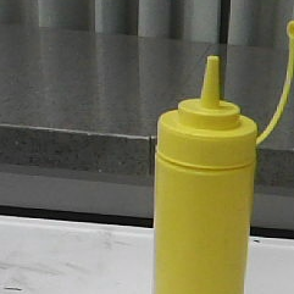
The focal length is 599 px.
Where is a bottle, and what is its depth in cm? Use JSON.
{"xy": [200, 239], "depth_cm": 36.1}
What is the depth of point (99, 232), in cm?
58.5
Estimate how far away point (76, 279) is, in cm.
50.3
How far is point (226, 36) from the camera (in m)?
1.15
